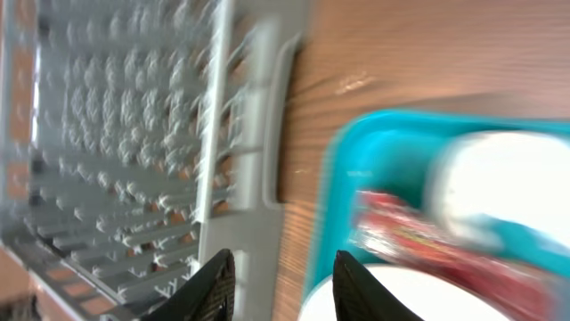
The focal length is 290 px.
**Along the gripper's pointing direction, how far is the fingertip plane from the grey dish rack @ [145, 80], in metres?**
0.331 metres

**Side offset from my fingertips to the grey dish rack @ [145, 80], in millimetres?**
left by 190 millimetres

